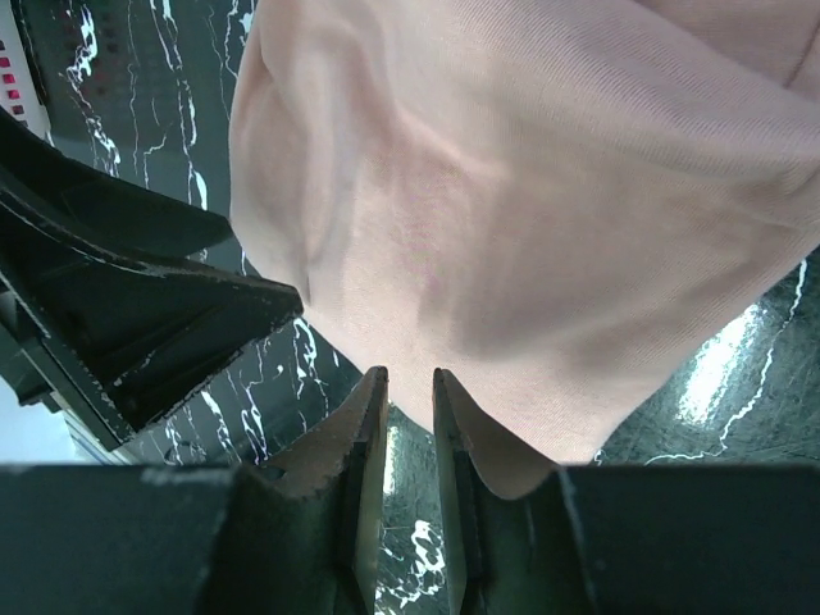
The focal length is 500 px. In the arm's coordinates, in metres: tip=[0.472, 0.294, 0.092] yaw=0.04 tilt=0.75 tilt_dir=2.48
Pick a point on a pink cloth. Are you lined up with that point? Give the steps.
Pink cloth: at (531, 197)
Where the gripper would land if lowered vertically: (479, 326)
Gap right in the picture ≈ 0.013 m
Gap up in the picture ≈ 0.047 m
Picture right, in the arm's axes = (cos(yaw), sin(yaw)) = (cos(0.04), sin(0.04)) = (0.999, 0.040)
Picture up, in the arm's axes = (-sin(yaw), cos(yaw)) = (-0.040, 0.999)
Move = gap right × picture right + gap up × picture up = 0.013 × (0.999, 0.040) + 0.047 × (-0.040, 0.999) = (0.011, 0.047) m
Goal = tip + move = (0.472, 0.294) + (0.011, 0.047) = (0.483, 0.341) m
Length of the move = √(0.011² + 0.047²) = 0.048 m
Lined up (within 0.02 m)? 0.048 ≥ 0.02, so no
